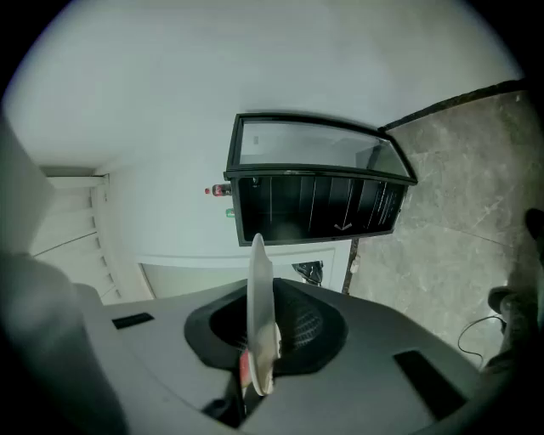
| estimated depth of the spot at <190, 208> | 93.0 cm. |
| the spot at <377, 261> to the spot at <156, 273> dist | 226.6 cm. |
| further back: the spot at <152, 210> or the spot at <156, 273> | The spot at <156, 273>. |
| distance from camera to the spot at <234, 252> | 107.1 cm. |
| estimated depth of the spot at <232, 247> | 105.4 cm. |
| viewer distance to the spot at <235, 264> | 111.5 cm. |
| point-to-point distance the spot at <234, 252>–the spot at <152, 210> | 84.5 cm. |
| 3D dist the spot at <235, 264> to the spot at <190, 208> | 62.2 cm. |
